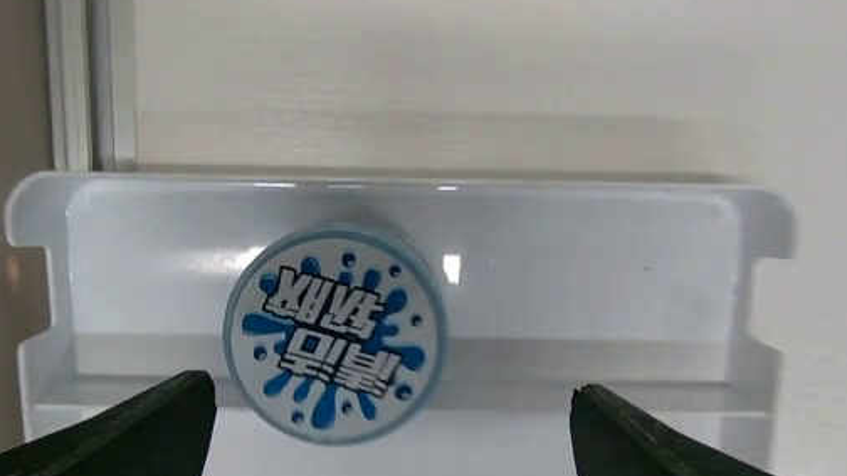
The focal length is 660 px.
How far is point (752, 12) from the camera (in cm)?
24.0
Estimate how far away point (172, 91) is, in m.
0.240
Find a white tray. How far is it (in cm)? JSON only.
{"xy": [614, 283], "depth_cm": 25.5}
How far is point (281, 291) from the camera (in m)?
0.184
